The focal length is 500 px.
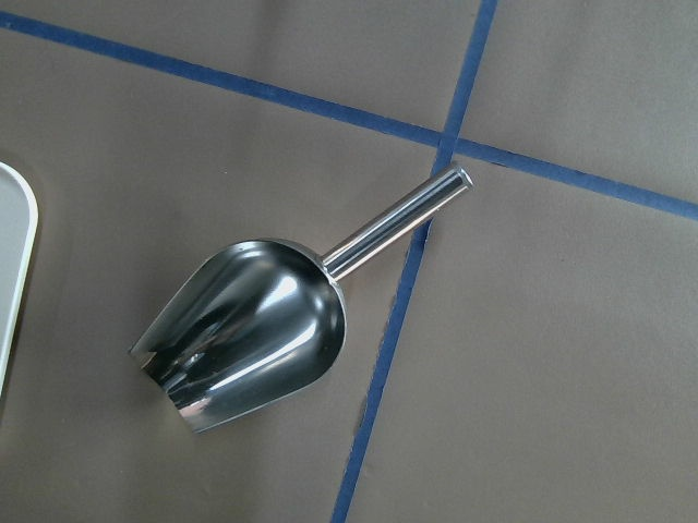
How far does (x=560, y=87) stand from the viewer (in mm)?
319

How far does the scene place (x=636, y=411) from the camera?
0.34 m

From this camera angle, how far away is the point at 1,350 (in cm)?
32.7

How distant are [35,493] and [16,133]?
243 mm

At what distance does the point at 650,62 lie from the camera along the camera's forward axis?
31.8 centimetres

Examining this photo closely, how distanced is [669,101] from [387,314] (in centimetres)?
22.6

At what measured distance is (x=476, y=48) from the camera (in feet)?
1.04

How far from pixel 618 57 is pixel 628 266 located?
0.13 metres

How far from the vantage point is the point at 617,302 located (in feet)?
1.10

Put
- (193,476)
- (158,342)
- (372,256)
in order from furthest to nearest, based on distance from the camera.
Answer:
(193,476)
(158,342)
(372,256)

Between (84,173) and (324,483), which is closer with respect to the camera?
(84,173)

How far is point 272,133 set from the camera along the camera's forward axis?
321mm

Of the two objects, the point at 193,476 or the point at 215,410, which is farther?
the point at 193,476

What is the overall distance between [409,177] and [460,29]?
0.10m

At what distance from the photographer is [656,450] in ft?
1.14

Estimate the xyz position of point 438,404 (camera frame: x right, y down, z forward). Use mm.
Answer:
(60, 98, 342)

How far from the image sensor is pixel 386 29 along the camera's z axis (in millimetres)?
314

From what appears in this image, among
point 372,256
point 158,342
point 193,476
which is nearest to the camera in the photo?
point 372,256

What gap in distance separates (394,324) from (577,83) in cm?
19.3

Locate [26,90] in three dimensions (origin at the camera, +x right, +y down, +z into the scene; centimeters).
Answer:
(-20.4, -10.7, 31.6)

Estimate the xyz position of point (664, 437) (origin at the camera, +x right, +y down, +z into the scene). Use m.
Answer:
(0.216, 0.123, 0.346)

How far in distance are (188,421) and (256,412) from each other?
4.4cm

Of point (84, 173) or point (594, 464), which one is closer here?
point (84, 173)
